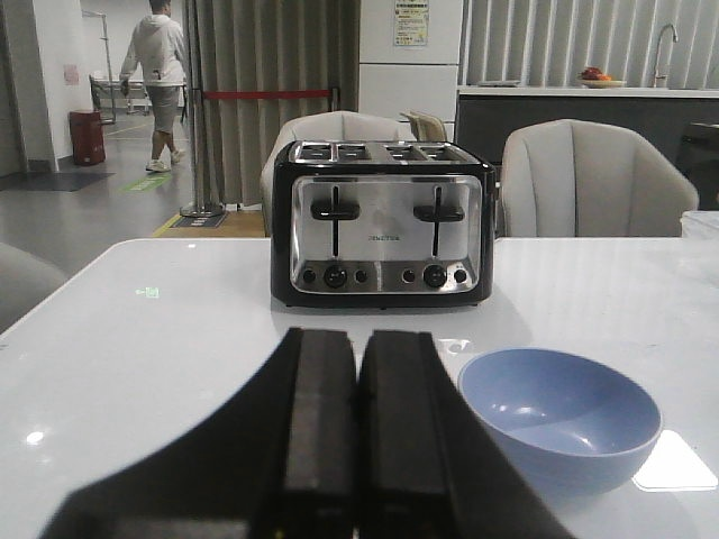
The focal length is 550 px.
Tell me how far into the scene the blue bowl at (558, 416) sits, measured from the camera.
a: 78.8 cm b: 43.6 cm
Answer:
b
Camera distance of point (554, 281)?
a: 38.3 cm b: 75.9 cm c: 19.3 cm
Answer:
b
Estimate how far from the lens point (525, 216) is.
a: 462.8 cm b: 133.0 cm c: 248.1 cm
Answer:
b
